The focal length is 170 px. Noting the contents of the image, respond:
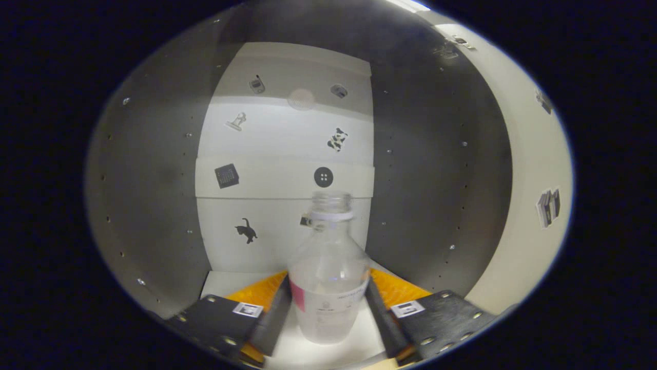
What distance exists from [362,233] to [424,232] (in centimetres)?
17.0

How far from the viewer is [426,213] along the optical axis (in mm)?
230

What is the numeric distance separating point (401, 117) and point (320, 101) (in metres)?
0.174

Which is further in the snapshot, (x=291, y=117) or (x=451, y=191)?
(x=291, y=117)

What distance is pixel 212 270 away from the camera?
0.237 m

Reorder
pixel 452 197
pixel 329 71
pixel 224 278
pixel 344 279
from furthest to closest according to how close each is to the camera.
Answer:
pixel 329 71 → pixel 224 278 → pixel 452 197 → pixel 344 279

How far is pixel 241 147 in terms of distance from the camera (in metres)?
0.257

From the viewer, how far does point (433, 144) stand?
214 millimetres

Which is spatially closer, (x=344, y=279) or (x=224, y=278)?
(x=344, y=279)

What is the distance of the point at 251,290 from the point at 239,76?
407 millimetres

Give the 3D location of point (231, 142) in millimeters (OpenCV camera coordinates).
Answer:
(-175, -95, 249)

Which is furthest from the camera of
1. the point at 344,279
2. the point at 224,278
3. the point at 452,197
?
the point at 224,278

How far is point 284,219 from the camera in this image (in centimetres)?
29.6

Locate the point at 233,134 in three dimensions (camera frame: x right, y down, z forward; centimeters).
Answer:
(-17.3, -11.0, 24.9)

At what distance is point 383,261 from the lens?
1.042 feet

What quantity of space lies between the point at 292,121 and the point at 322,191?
170 millimetres

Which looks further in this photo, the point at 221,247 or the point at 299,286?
the point at 221,247

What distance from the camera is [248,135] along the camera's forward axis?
0.260 metres

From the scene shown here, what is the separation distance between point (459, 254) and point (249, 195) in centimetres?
35.8

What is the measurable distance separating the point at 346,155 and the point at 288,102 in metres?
0.176

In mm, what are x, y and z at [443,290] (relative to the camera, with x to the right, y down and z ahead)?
(184, 184, 161)

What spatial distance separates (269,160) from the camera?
0.279 m

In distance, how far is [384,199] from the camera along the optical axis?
1.095 feet
